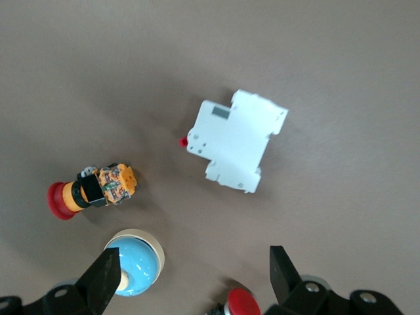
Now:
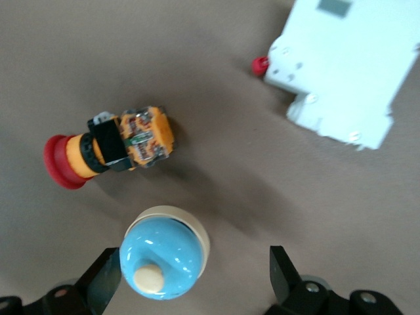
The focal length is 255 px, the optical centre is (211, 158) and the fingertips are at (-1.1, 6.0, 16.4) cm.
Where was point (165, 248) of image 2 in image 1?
[131, 259]
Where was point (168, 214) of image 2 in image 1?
[134, 235]
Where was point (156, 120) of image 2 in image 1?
[122, 173]
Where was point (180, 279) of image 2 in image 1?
[141, 281]
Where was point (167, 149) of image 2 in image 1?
[129, 192]
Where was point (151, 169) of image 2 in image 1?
[121, 203]
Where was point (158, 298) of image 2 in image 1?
[126, 294]
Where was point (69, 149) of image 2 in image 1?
[64, 192]
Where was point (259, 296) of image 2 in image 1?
[201, 290]
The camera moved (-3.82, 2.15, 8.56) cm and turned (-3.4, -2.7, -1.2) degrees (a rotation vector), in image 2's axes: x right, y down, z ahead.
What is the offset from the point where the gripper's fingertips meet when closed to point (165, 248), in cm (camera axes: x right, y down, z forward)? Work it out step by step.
Match in image 1: (131, 259)
Lens distortion: small, but there's too little parallax to triangulate reliably
Depth by eye ≈ 16.4 cm
Right of the camera = (x - centre x) · depth / focal length = (165 - 211) · 16.4 / 255 = -3.0 cm
Down from the camera = (y - centre y) · depth / focal length = (248 - 158) · 16.4 / 255 = 5.8 cm
From the fingertips = (right, down, depth) - fingertips = (-3.0, 5.8, 16.4) - (-1.1, 6.0, 16.4) = (-1.9, -0.2, 0.0) cm
Between the fingers? yes
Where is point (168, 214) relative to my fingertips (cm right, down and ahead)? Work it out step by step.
Match in image 1: (134, 235)
Lens distortion: small, but there's too little parallax to triangulate reliably
Depth by eye ≈ 18.1 cm
Right of the camera = (x - centre x) · depth / focal length = (168 - 211) · 18.1 / 255 = -3.1 cm
Down from the camera = (y - centre y) · depth / focal length = (214 - 158) · 18.1 / 255 = 4.0 cm
From the fingertips = (right, down, depth) - fingertips = (-3.1, 4.0, 18.1) - (-1.1, 6.0, 16.4) = (-2.0, -2.0, 1.7) cm
Between the fingers? no
